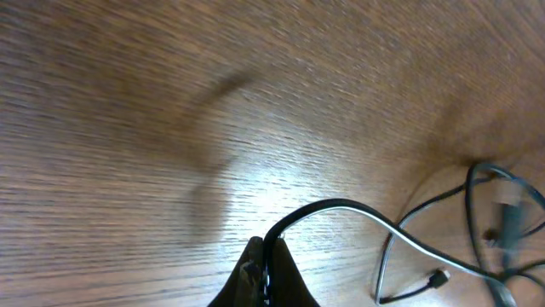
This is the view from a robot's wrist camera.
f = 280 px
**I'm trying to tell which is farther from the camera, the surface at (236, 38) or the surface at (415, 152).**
the surface at (415, 152)

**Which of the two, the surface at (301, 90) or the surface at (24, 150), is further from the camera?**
the surface at (301, 90)

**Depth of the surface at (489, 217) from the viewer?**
roughly 0.248 meters

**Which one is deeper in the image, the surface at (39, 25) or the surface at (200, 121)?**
the surface at (200, 121)

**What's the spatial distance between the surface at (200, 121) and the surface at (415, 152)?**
roughly 0.122 meters

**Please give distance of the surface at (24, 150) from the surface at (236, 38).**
roughly 0.068 meters

